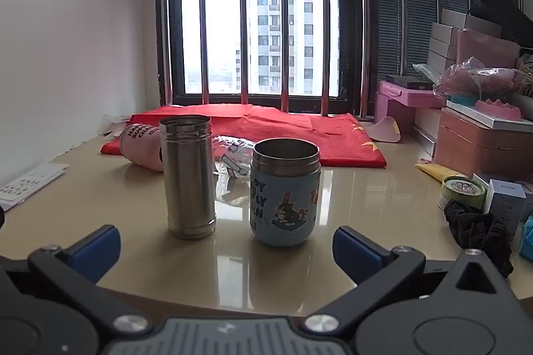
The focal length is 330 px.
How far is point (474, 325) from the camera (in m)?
0.04
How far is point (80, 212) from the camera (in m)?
0.48
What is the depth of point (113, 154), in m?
0.74
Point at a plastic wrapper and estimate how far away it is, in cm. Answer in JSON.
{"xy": [468, 77], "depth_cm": 52.1}
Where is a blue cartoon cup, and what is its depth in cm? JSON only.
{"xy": [286, 168], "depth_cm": 34.3}
